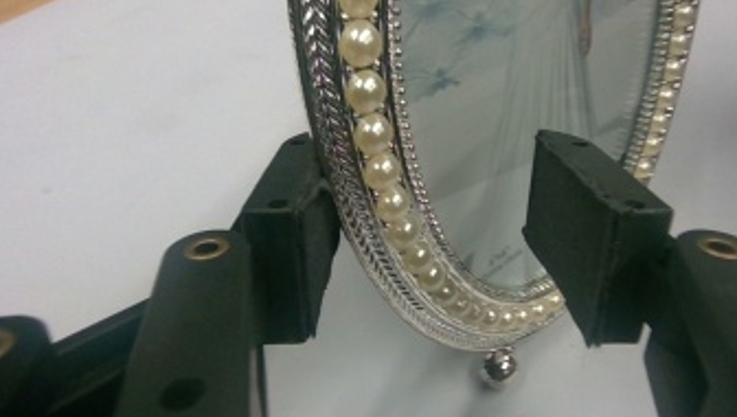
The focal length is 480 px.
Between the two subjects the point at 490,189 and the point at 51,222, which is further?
the point at 51,222

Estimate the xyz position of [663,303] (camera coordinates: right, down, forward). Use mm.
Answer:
(44, 14, 68)

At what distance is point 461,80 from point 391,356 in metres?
0.093

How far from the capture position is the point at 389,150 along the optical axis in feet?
0.269

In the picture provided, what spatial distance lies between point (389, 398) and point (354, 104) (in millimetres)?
102

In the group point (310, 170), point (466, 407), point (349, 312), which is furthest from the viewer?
point (349, 312)

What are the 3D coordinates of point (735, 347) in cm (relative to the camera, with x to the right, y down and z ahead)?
(4.2, 1.6, 5.2)

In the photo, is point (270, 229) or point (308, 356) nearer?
point (270, 229)

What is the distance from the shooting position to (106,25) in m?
0.286

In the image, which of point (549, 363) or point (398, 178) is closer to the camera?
point (398, 178)

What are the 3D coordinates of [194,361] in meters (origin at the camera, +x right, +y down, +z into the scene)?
(-0.019, 0.017, 0.055)

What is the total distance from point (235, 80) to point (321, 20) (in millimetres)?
191

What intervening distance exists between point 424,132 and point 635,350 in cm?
11.5

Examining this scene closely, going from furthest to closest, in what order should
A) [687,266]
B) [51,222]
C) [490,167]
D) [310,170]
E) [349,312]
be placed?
[51,222]
[349,312]
[490,167]
[310,170]
[687,266]

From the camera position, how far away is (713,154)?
214mm

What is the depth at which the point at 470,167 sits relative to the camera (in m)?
0.106

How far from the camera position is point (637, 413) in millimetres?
142

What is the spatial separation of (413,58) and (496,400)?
0.352ft

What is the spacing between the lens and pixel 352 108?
78mm

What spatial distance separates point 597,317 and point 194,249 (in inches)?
2.54

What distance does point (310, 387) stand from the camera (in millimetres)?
149

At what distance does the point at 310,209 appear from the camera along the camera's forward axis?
0.080 meters

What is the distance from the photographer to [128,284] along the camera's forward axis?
6.78 inches
